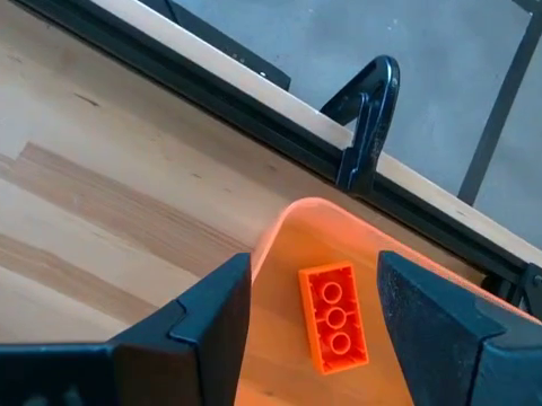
what's the forward distance to the orange block at (333, 317) from the fingertips along the approach axis
Give it in centimetres. Just the number.
Answer: 10.2
Alignment to the orange block at (333, 317), two components please: lateral and vertical. Give it in centimetres. Just the number. Positive means right and up.
Answer: (+2.2, -9.8)
how far ahead along the gripper direction is the orange tray at (317, 236)
Give it in centimetres. Just the number.
Answer: 13.5
